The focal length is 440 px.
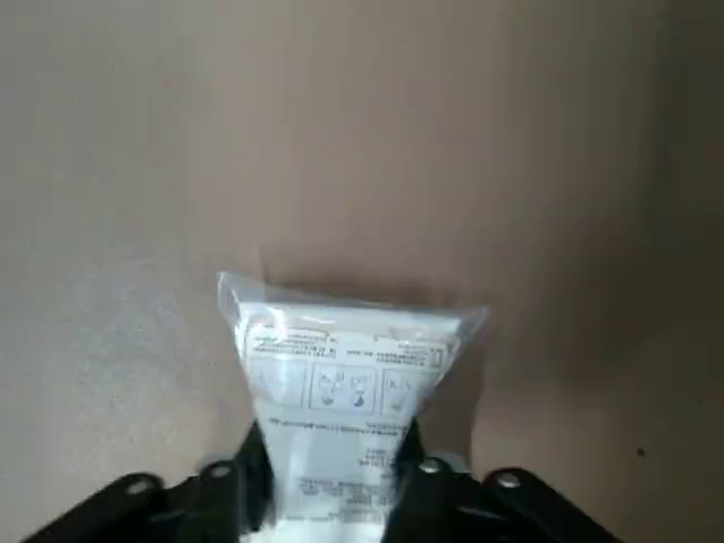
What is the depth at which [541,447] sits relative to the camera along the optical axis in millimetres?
160

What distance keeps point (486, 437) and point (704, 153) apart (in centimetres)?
12.2

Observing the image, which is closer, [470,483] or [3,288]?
[470,483]

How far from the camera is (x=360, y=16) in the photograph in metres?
0.14

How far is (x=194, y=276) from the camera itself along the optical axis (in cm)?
15.8

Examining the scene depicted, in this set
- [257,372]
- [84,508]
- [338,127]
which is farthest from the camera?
[338,127]

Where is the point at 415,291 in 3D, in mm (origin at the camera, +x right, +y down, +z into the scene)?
(19, 7, 154)

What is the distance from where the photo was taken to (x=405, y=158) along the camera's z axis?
14.9 cm

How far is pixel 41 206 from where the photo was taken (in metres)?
0.16

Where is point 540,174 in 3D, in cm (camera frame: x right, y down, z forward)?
(6.0, -3.3, 14.7)

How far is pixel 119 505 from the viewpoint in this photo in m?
0.09

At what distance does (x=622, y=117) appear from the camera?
14.3 centimetres

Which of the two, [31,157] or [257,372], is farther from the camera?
[31,157]

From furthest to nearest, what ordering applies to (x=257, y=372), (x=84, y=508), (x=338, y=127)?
(x=338, y=127), (x=257, y=372), (x=84, y=508)

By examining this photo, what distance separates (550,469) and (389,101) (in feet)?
0.47

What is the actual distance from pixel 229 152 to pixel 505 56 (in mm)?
97

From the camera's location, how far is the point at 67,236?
0.16m

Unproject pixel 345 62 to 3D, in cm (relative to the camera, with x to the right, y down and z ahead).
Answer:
(-0.5, -6.9, 14.5)

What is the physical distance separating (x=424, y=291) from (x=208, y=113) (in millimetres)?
96

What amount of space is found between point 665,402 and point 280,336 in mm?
138

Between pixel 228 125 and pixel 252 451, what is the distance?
10.5cm

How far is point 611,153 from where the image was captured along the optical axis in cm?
14.5

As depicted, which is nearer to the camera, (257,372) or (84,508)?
(84,508)
